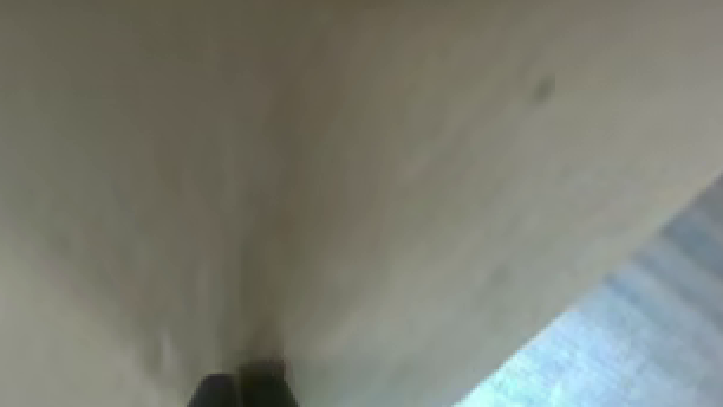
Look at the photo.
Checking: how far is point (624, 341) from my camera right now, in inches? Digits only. 8.6
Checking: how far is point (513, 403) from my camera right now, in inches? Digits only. 9.1
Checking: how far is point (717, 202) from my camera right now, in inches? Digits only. 7.8
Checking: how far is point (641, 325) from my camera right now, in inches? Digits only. 8.5
